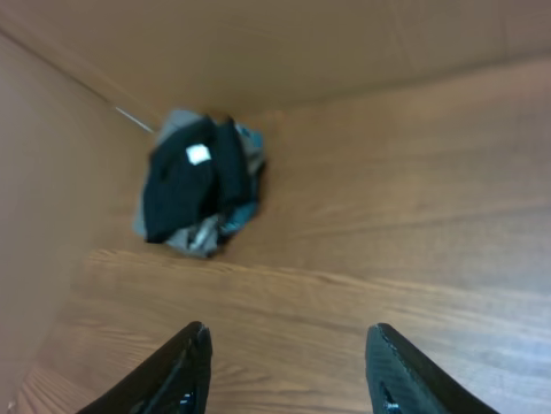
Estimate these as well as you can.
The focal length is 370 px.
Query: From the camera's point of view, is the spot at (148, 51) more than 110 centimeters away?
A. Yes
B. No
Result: B
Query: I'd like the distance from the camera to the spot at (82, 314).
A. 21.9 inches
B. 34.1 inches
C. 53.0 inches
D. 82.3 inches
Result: B
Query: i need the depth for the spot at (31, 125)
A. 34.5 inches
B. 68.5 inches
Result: A
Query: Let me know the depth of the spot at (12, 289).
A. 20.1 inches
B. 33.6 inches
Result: B
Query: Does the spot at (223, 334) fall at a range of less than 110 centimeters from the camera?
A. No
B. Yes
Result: B
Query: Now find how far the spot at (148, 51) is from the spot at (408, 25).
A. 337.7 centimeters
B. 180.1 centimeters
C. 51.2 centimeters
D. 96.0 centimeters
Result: C
